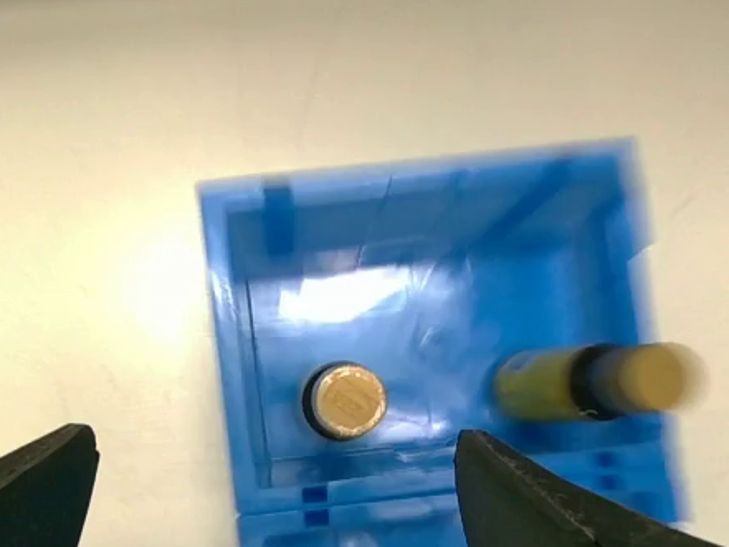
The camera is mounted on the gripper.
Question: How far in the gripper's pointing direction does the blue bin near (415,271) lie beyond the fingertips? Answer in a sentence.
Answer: The remaining forward travel before the fingers are even with the blue bin near (415,271) is 23.5 centimetres.

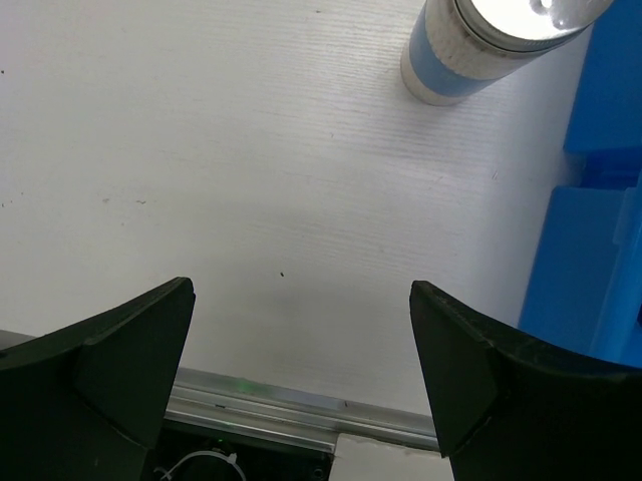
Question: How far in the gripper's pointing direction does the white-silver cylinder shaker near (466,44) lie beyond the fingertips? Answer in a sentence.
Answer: The remaining forward travel before the fingers are even with the white-silver cylinder shaker near (466,44) is 8.1 centimetres.

